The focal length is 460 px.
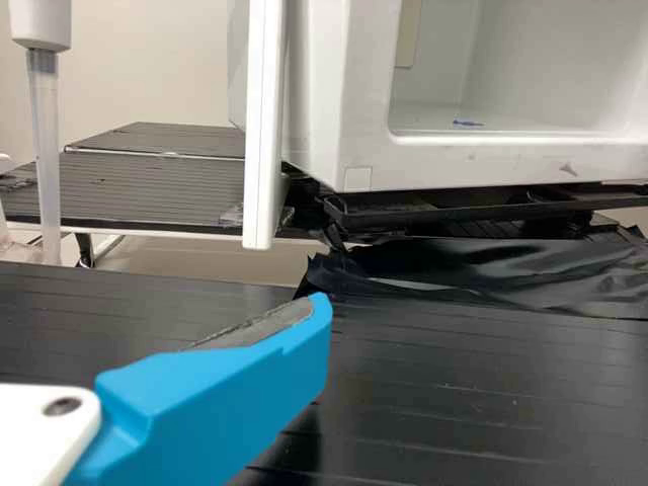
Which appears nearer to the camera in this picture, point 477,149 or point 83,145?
point 477,149

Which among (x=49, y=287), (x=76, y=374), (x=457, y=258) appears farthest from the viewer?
(x=457, y=258)

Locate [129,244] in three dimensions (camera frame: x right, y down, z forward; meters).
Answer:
(-0.151, 0.002, 0.355)

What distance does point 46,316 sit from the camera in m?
0.23

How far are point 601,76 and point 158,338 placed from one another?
0.44 meters

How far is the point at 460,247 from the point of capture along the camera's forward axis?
0.34 metres

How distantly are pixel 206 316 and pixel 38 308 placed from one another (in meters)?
0.09

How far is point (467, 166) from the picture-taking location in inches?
11.88

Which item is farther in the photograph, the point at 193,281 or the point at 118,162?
the point at 118,162

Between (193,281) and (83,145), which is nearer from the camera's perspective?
(193,281)

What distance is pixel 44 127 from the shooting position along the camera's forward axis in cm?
27.8

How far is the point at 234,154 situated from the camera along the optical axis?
0.58 metres

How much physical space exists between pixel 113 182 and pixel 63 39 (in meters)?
0.20

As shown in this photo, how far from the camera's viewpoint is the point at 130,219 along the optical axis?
35.9cm

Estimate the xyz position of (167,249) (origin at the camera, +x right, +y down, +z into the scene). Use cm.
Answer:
(-12.1, 0.6, 35.4)

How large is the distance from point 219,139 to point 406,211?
42.4 cm

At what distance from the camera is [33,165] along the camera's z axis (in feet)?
1.60

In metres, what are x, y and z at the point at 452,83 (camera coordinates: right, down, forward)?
(0.164, -0.203, 0.587)

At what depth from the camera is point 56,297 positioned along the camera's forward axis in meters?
0.25

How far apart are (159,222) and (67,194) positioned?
0.394 feet

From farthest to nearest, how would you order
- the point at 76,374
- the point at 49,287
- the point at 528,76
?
the point at 528,76, the point at 49,287, the point at 76,374

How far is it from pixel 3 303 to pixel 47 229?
0.224ft

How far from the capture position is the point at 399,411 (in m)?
0.18
